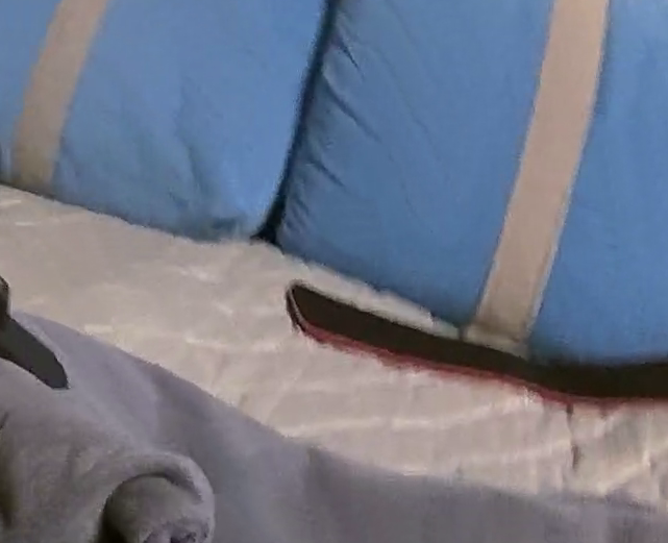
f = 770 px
Tell me how far into the scene pixel column 513, row 27 sits, measured from the camera. In meters, please.

~0.564 meters

Looking at this photo, what's the depth of pixel column 653, row 115, in meters?

~0.545 meters

If I'm looking through this camera, how far away is pixel column 10, row 402, in meters?

~0.179 meters

Could you estimate how much farther pixel column 176, row 62 is from the camera than pixel column 593, row 397, in meters?

~0.087 meters

I'd like to know the distance between pixel column 593, row 397 and pixel column 513, row 27. In meters, please.

~0.276 meters

Who is nearer to the camera, pixel column 79, row 458 or pixel column 69, row 117?

pixel column 79, row 458

how far is pixel column 653, row 115 from pixel column 176, row 62 in real life
In meters, please.

~0.366 meters

